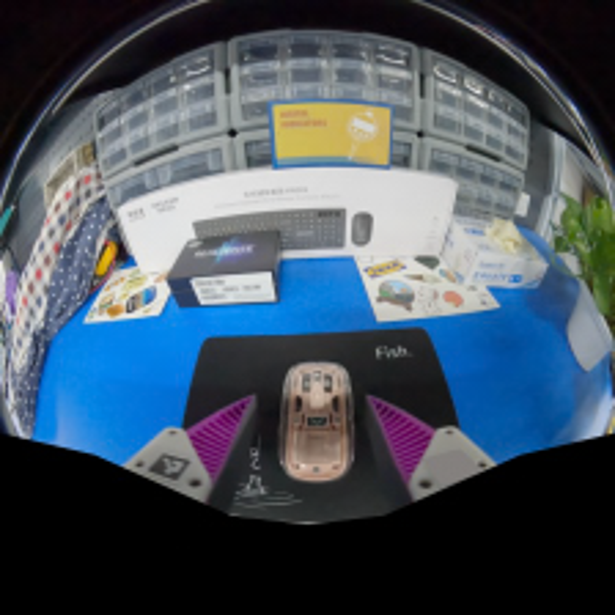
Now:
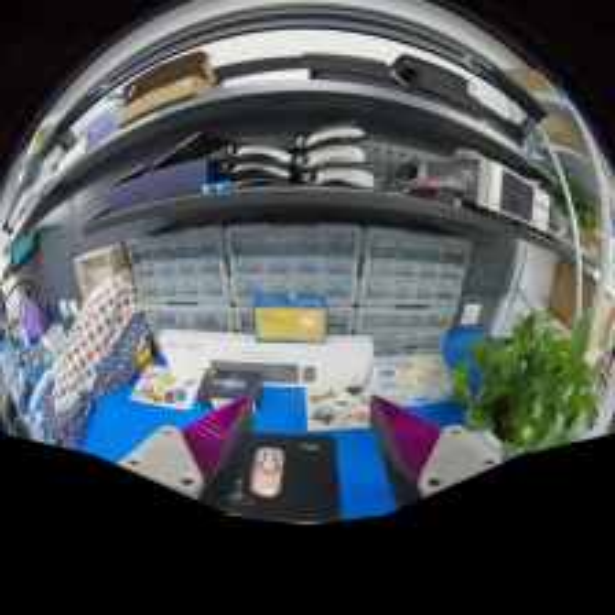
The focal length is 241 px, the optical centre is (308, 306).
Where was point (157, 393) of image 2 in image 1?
[118, 303]
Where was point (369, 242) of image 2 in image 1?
[428, 61]
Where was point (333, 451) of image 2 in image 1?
[432, 355]
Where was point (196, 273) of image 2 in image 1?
[179, 103]
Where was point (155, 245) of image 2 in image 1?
[126, 94]
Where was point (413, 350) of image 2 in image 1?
[487, 215]
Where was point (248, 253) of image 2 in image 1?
[260, 60]
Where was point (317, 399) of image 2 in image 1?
[377, 272]
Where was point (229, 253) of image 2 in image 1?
[230, 63]
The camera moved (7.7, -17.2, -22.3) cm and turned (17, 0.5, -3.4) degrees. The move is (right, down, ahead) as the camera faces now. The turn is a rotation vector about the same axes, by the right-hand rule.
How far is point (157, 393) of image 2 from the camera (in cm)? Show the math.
Match in image 1: (118, 303)
Lens distortion: too large to triangulate
Depth by eye ≈ 53.1 cm
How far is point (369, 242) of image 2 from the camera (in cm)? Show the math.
Match in image 1: (428, 61)
Lens distortion: too large to triangulate
Depth by eye ≈ 48.6 cm
